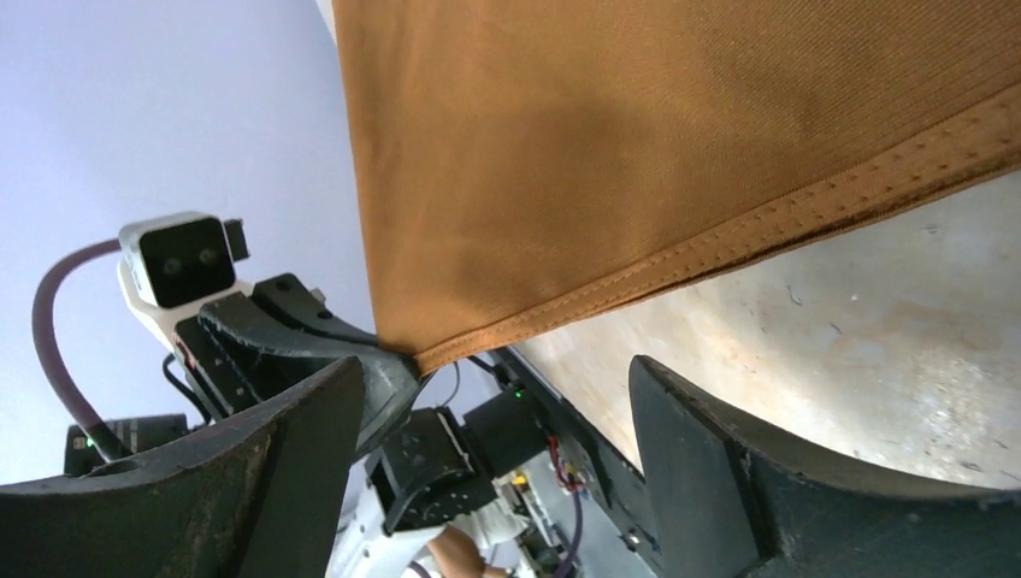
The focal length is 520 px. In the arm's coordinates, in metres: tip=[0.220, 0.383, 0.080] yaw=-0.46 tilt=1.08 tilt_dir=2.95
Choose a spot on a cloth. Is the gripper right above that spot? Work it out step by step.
Cloth: pixel (611, 145)
Where the gripper would land: (562, 330)
Offset right in the picture ≈ -0.028 m (as if seen from straight overhead; perspective puts the point's pixel right of the landing spot)
Offset up in the picture ≈ 0.036 m
Picture right, in the arm's axes = (cos(yaw), sin(yaw)) = (cos(-0.46), sin(-0.46)) = (0.896, -0.444)
Picture up, in the arm's axes = (-sin(yaw), cos(yaw)) = (0.444, 0.896)
Move = offset right × picture right + offset up × picture up = -0.028 × (0.896, -0.444) + 0.036 × (0.444, 0.896) = (-0.009, 0.045) m
Target = tip + move = (0.220, 0.383) + (-0.009, 0.045) = (0.211, 0.428) m
Distance to move = √((-0.009)² + 0.045²) = 0.046 m
Lined up (within 0.02 m)? 0.046 ≥ 0.02, so no
